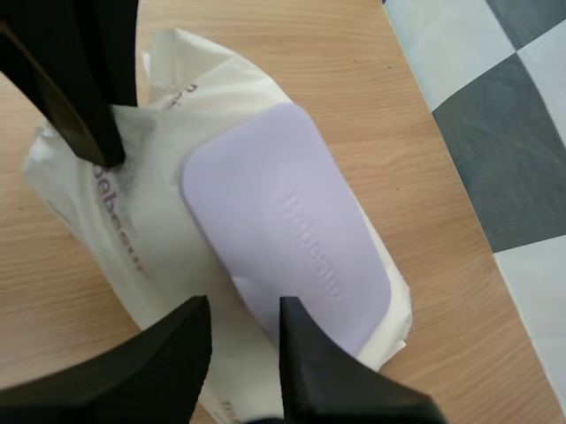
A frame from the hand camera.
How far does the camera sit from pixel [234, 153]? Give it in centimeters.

Estimated at 12.0 cm.

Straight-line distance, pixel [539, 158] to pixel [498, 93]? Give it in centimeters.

Looks like 6.7 cm.

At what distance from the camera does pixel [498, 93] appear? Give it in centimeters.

It's roughly 29.7 cm from the lens.

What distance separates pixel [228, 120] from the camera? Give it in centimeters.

Its depth is about 12.2 cm.

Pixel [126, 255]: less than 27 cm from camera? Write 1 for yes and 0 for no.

1

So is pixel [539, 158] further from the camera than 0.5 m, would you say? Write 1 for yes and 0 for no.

0

